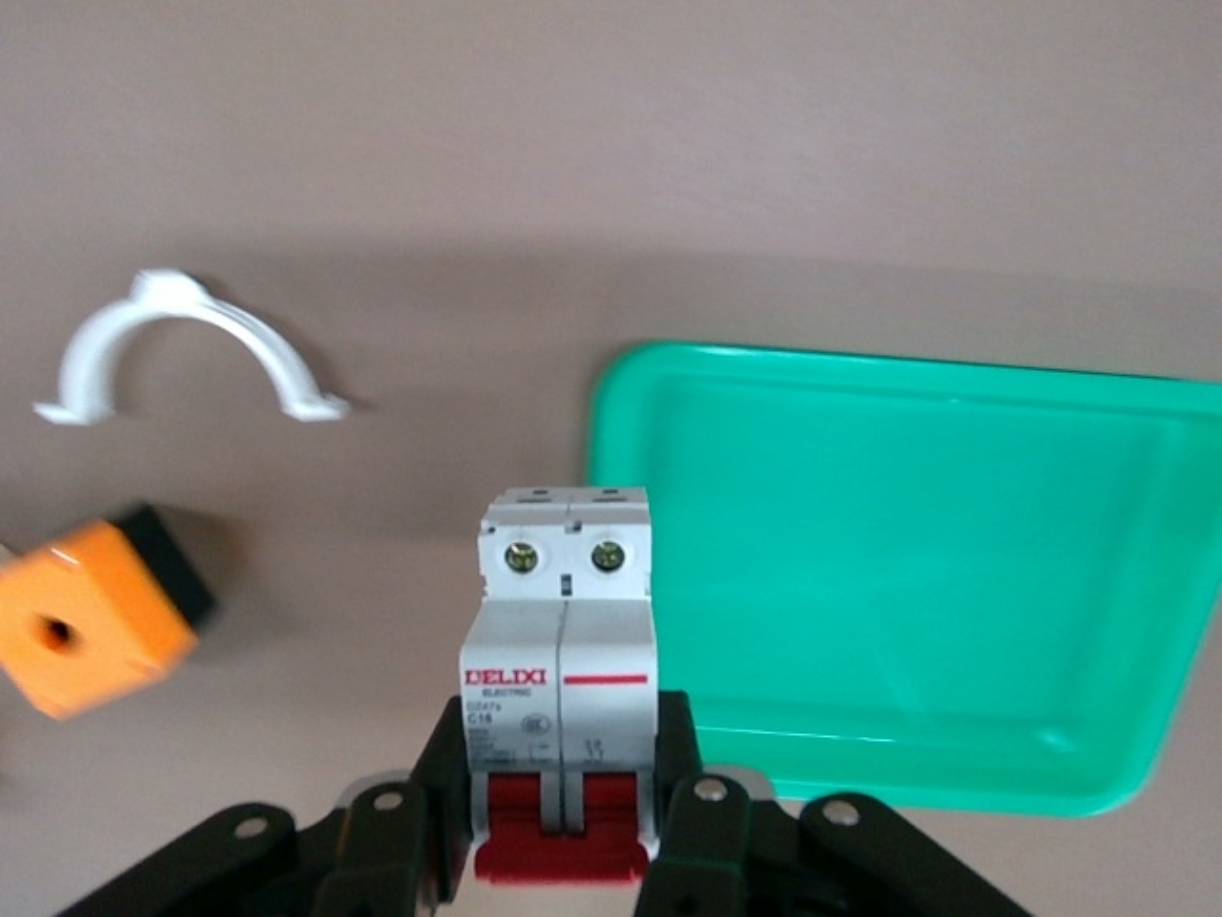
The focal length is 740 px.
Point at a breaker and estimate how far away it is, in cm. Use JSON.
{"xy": [562, 648], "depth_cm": 14.0}
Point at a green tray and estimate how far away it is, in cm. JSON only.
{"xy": [936, 574], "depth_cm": 41.3}
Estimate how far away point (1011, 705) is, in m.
0.441
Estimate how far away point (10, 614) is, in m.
0.364
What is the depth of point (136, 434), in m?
0.398
